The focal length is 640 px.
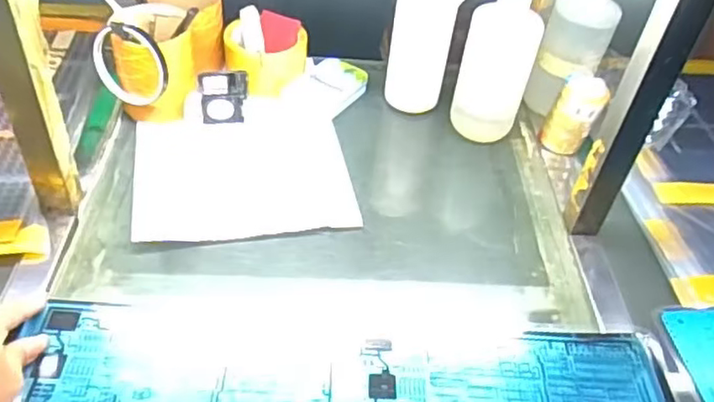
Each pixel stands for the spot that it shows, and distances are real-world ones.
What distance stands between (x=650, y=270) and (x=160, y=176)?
0.491 meters

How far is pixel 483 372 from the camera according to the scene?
511mm

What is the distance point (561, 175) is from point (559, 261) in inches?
6.66

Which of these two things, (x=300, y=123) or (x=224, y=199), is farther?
(x=300, y=123)

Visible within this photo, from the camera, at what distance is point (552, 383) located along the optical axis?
1.672 feet

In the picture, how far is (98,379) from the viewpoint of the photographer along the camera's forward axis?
477mm

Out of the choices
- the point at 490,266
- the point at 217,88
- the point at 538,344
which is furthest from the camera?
the point at 217,88

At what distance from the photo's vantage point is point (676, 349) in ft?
1.786

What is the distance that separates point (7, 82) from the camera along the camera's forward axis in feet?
1.586

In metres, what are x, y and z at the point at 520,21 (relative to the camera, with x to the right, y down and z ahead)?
(0.164, -0.180, 0.639)

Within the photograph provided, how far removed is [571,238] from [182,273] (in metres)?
0.373

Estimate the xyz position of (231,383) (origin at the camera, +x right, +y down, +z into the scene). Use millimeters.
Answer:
(-96, 139, 485)

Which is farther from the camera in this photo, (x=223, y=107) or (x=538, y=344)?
(x=223, y=107)

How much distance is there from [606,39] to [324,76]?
0.322 metres

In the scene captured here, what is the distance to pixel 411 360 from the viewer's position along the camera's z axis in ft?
1.678

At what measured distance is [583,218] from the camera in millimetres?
631

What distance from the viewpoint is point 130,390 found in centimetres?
47.4

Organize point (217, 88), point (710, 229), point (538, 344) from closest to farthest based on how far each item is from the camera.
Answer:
point (538, 344) → point (710, 229) → point (217, 88)

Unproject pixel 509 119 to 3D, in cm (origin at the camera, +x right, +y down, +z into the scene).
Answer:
(17.1, -9.2, 71.3)

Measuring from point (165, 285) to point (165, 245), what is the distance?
0.154 ft

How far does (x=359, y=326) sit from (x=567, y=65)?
0.382 m

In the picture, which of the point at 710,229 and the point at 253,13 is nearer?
the point at 710,229

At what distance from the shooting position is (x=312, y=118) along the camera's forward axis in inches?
28.28
